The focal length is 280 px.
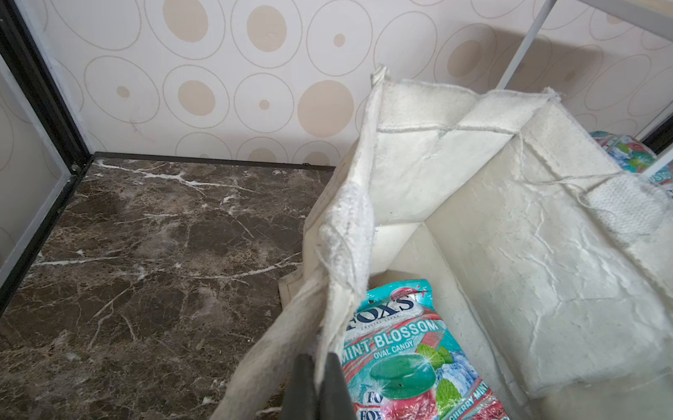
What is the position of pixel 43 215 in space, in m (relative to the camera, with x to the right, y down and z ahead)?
(-0.468, 0.007, 0.412)

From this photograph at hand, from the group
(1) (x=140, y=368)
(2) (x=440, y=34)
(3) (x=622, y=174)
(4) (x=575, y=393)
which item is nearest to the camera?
(3) (x=622, y=174)

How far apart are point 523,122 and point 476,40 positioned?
34.7 centimetres

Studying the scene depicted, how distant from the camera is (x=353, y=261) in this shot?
3.87 inches

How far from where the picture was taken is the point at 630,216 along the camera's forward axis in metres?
0.19

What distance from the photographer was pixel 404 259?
338 mm

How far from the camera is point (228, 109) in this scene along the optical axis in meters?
0.48

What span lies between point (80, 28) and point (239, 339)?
447 mm

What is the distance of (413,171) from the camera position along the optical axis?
0.22 m

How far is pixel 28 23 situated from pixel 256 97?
30.6cm

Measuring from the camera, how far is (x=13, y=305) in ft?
0.95

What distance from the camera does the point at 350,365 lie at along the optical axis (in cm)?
24.4

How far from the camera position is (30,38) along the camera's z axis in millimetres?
346

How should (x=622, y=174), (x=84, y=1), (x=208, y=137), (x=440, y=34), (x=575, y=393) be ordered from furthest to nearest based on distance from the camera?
1. (x=208, y=137)
2. (x=440, y=34)
3. (x=84, y=1)
4. (x=575, y=393)
5. (x=622, y=174)

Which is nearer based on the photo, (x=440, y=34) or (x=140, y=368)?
(x=140, y=368)

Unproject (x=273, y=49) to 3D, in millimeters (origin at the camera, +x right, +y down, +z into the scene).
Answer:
(-100, -233, 430)

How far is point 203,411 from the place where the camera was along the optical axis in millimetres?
275

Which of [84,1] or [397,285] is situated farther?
[84,1]

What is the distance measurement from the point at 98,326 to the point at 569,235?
17.94 inches

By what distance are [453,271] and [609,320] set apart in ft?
0.38

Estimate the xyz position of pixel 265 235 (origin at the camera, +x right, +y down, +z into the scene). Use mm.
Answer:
(-112, 37, 428)

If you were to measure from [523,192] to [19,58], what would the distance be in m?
0.60

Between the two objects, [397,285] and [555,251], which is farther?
[397,285]
